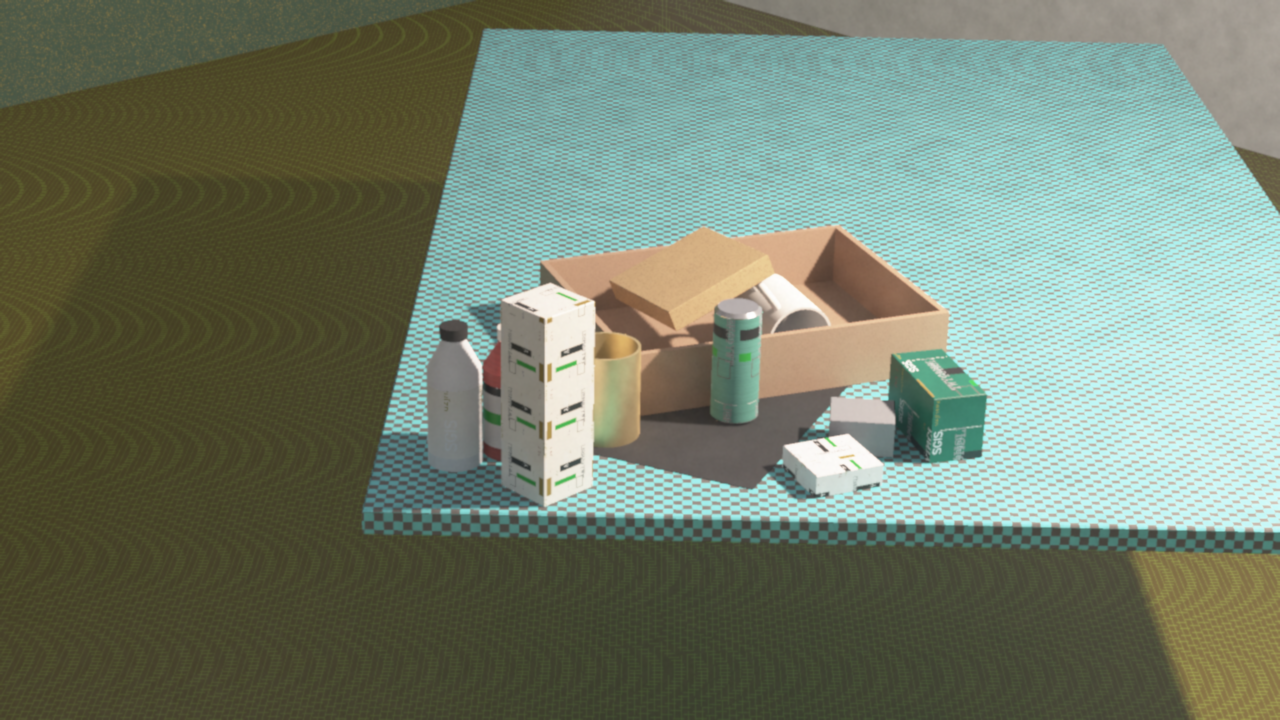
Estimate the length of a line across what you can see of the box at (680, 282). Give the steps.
Actual span ≈ 14.9 cm
Edge pixels: (636, 309), (746, 245)
Apparent span = sqrt((746 - 636)^2 + (309 - 245)^2) = 127 px
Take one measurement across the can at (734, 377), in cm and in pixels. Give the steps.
Actual span ≈ 14.1 cm
Edge pixels: (733, 424), (738, 298)
Apparent span = sqrt((738 - 733)^2 + (424 - 298)^2) = 126 px
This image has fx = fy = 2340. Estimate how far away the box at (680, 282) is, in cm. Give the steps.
Distance = focal length * actual span / apparent span = 2340 * 14.9 / 127 = 274.5 cm
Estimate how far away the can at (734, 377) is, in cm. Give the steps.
Distance = focal length * actual span / apparent span = 2340 * 14.1 / 126 = 261.9 cm
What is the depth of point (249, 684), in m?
3.33
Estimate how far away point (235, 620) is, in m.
3.49
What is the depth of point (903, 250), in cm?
309.8
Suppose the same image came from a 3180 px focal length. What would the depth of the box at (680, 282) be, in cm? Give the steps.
Distance = focal length * actual span / apparent span = 3180 * 14.9 / 127 = 373.1 cm
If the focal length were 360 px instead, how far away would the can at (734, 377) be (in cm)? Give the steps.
Distance = focal length * actual span / apparent span = 360 * 14.1 / 126 = 40.3 cm
